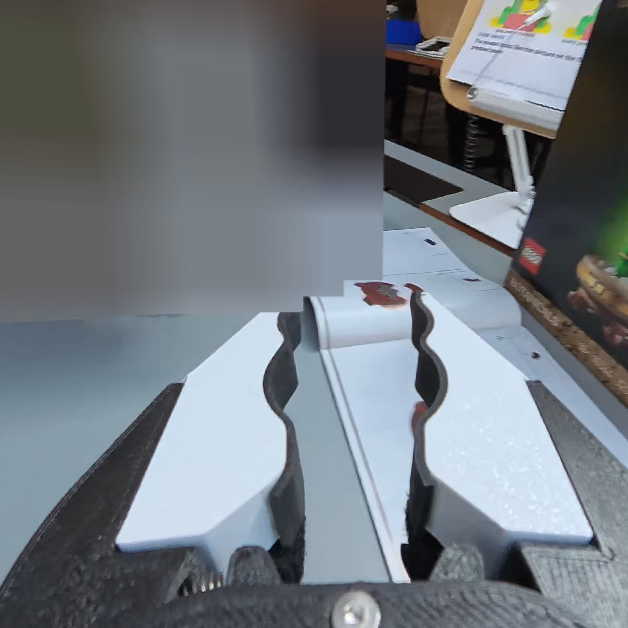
Input: Point column 627, row 78 vs point column 501, row 308: is the first one farther from the camera?
A: No B: Yes
Output: A
Input: Looking at this photo, is point column 365, row 297 farther from the camera than the booklet at column 371, row 396?
A: No B: Yes
Output: B
Input: distance from camera to point column 558, row 544?
A: 5.7 centimetres B: 0.7 centimetres C: 2.8 centimetres D: 1.4 centimetres
Output: A
Input: please estimate depth for point column 47, row 415
A: 45.2 centimetres B: 26.5 centimetres C: 15.6 centimetres
Output: B
Input: Point column 625, row 416 — depth?
A: 51.1 centimetres B: 202.4 centimetres C: 101.7 centimetres D: 25.7 centimetres
Output: D
Input: What depth would a depth sensor at the camera report for point column 594, row 233?
A: 69.4 centimetres B: 17.0 centimetres C: 43.4 centimetres D: 27.2 centimetres
Output: D
